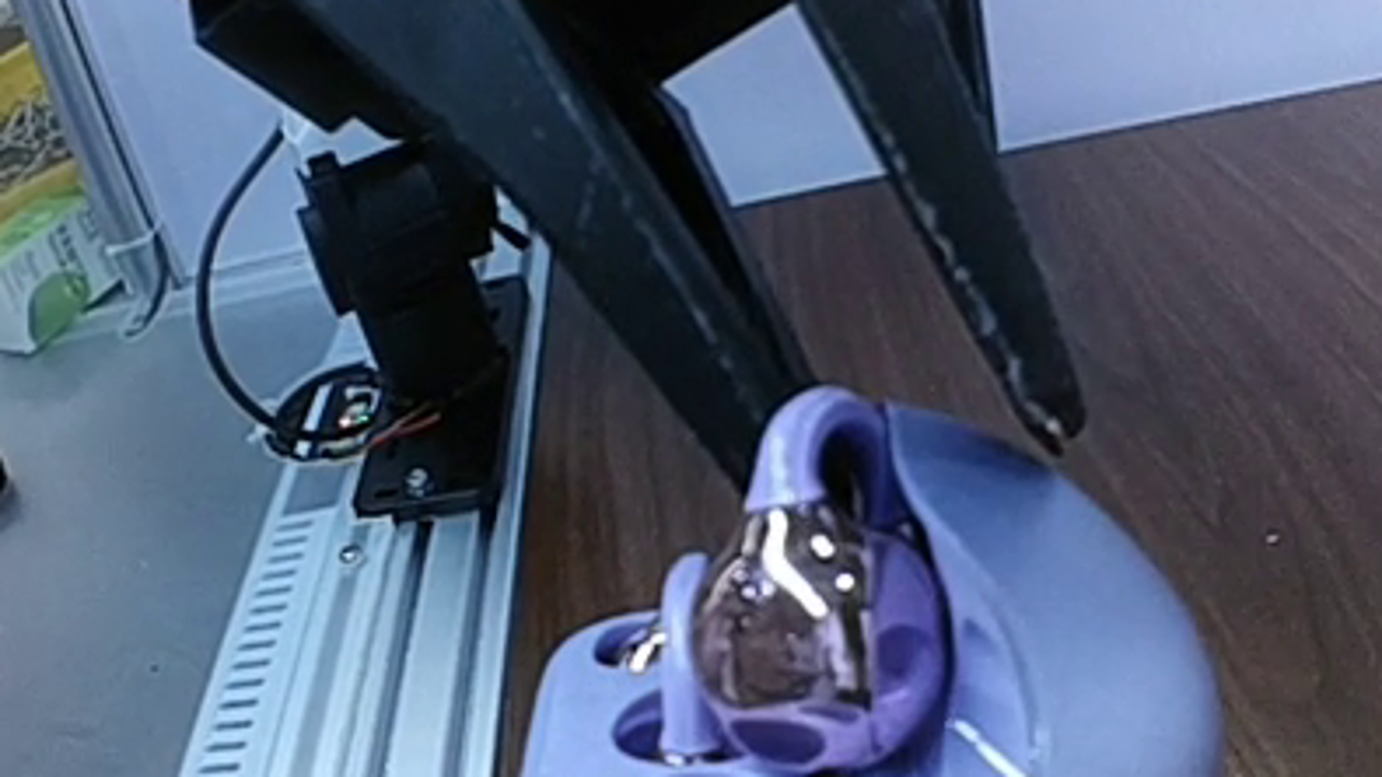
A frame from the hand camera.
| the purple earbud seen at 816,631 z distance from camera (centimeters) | 7.6 |
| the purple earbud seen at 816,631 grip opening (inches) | 0.6 |
